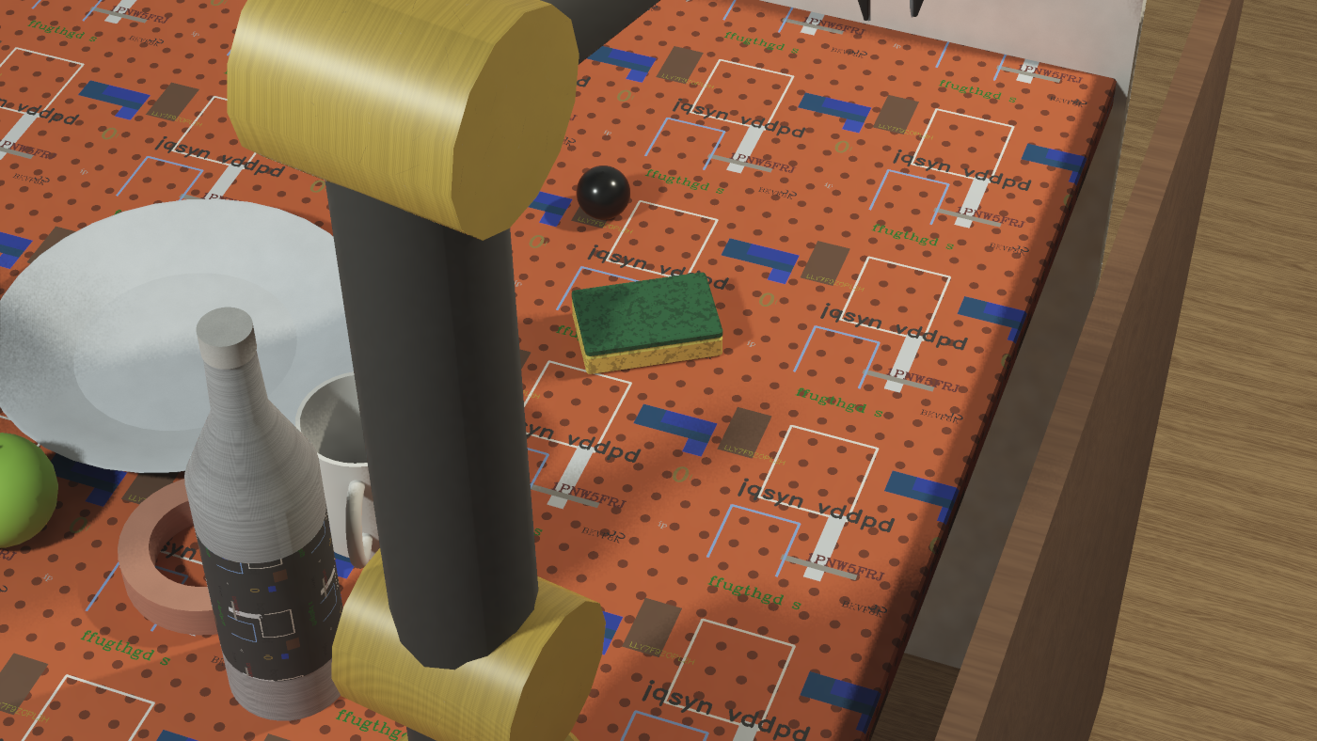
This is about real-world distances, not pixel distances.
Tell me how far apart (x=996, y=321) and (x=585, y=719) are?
0.444 m

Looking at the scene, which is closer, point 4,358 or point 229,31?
point 4,358

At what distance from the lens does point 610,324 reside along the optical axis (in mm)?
1692

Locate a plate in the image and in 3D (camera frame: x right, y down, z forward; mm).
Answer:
[138,315], at (-368, -39, 1731)

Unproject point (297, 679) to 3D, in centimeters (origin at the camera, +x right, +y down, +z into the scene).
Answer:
(-21.6, 18.5, 146.4)

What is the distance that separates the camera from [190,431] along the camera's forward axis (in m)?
1.652

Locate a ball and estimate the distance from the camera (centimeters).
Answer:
[603,192], 177.4 centimeters

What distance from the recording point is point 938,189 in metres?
1.823

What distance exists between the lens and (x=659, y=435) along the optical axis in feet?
5.420

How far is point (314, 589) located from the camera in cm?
142.1

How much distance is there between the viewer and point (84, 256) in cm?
175.4

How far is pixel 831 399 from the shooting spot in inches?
65.92

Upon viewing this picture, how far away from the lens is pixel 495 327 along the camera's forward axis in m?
1.103

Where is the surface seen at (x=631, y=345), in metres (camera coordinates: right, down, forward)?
(-0.018, -0.017, 1.678)

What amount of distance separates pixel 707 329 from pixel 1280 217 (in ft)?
4.821

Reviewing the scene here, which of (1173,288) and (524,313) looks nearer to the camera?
(524,313)

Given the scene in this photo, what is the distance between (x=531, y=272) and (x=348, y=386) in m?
0.233

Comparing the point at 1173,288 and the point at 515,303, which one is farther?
the point at 1173,288

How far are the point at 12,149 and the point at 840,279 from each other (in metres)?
0.640
